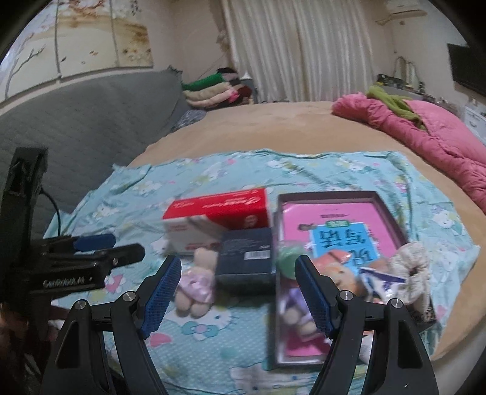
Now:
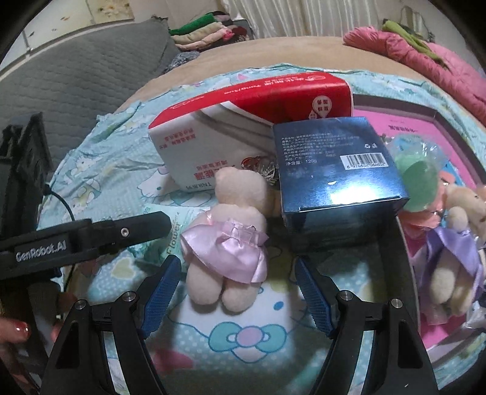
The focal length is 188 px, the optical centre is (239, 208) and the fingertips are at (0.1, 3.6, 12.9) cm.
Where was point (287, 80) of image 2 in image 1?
[236, 202]
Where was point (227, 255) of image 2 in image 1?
[193, 289]
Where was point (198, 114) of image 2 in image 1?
[188, 218]
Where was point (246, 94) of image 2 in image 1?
[212, 211]
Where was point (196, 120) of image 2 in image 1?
[187, 221]
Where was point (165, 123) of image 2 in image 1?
[171, 219]
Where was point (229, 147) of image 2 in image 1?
[204, 237]
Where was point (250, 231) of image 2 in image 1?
[206, 280]
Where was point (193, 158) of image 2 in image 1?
[185, 239]
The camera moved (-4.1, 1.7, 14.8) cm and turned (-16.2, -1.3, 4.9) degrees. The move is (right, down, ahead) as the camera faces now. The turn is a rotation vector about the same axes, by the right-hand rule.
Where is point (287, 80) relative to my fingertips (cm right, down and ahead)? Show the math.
Same point in image 1: (236, 202)
Lens distortion: too large to triangulate
Estimated depth ≈ 12.6 cm
Right of the camera ≈ 3.9 cm
Down from the camera ≈ -10.5 cm
Offset = (right, down, depth) - fingertips = (3.9, -10.5, 12.6) - (0.1, 3.6, 12.9) = (3.8, -14.1, -0.3) cm
Between the fingers? no
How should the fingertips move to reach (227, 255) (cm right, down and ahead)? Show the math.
Same point in image 1: (193, 289)
Lens distortion: too large to triangulate
Estimated depth ≈ 10.3 cm
Right of the camera = (x - centre x) · depth / focal length = (227 - 239) · 10.3 / 188 = -0.7 cm
Down from the camera = (y - centre y) · depth / focal length = (255 - 208) · 10.3 / 188 = 2.6 cm
Offset = (right, down, depth) - fingertips = (-0.7, 2.6, 10.3) - (0.1, 3.6, 12.9) = (-0.8, -1.0, -2.6) cm
Between the fingers? maybe
